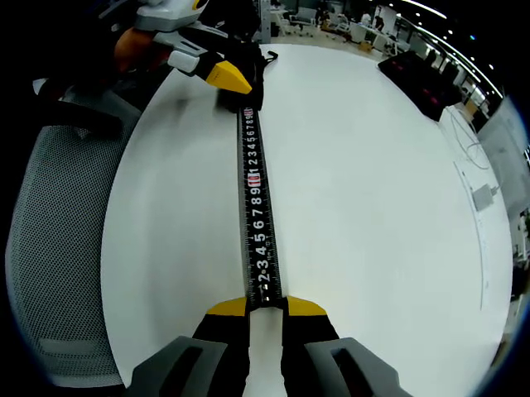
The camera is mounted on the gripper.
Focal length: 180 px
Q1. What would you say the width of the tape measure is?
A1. About 2.3 centimeters

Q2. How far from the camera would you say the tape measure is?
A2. About 11.9 centimeters

